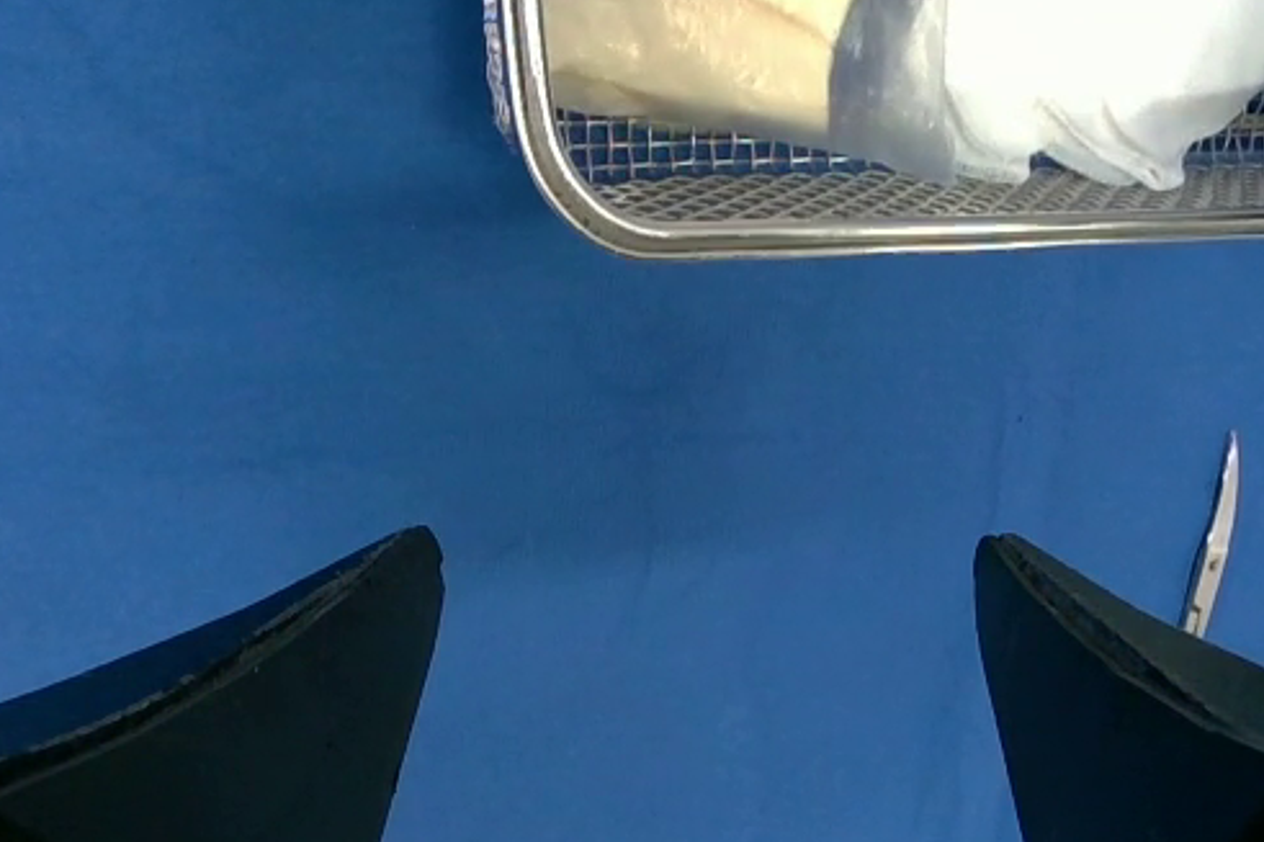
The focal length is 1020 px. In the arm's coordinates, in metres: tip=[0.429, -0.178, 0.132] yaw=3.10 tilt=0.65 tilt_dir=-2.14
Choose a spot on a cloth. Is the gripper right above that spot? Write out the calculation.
Cloth: pixel (1118, 32)
Going straight down, the gripper lands at: (565, 367)
Gap right in the picture ≈ 0.134 m
Gap up in the picture ≈ 0.079 m
Picture right, in the arm's axes = (cos(yaw), sin(yaw)) = (cos(3.10), sin(3.10)) = (-0.999, 0.042)
Picture up, in the arm's axes = (-sin(yaw), cos(yaw)) = (-0.042, -0.999)
Move = gap right × picture right + gap up × picture up = 0.134 × (-0.999, 0.042) + 0.079 × (-0.042, -0.999) = (-0.137, -0.073) m
Target = tip + move = (0.429, -0.178) + (-0.137, -0.073) = (0.292, -0.251) m
Distance to move = √((-0.137)² + (-0.073)²) = 0.155 m
Lined up (within 0.02 m)? 0.155 ≥ 0.02, so no
